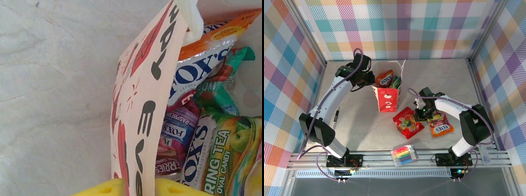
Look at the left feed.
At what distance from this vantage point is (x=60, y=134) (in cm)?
30.7

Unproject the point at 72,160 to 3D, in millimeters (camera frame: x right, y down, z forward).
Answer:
(-79, 85, 306)

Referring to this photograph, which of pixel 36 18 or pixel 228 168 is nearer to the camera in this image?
pixel 228 168

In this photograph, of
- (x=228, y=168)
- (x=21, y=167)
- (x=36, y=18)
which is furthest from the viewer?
(x=36, y=18)

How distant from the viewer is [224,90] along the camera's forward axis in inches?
9.62

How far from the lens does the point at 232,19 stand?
0.674 ft

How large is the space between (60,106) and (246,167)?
0.772 feet

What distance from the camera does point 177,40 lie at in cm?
8.0

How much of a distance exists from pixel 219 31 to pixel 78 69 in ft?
0.64

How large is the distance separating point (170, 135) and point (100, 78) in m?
0.14

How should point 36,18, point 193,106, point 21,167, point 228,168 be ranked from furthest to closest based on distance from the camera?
point 36,18 > point 21,167 > point 193,106 > point 228,168

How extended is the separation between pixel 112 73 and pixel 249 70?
179 mm

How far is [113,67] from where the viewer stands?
0.33 m

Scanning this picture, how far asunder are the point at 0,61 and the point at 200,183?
28.5 cm

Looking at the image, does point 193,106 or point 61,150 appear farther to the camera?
point 61,150

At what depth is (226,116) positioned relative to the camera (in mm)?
227

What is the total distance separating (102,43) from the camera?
333 mm

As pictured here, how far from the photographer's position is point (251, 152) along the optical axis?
190 mm

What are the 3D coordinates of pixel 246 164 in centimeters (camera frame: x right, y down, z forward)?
(9.9, 5.7, 18.7)

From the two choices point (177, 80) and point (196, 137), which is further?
point (196, 137)

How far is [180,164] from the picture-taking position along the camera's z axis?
25.6cm

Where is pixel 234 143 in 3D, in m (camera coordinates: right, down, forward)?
(0.095, 0.042, 0.204)
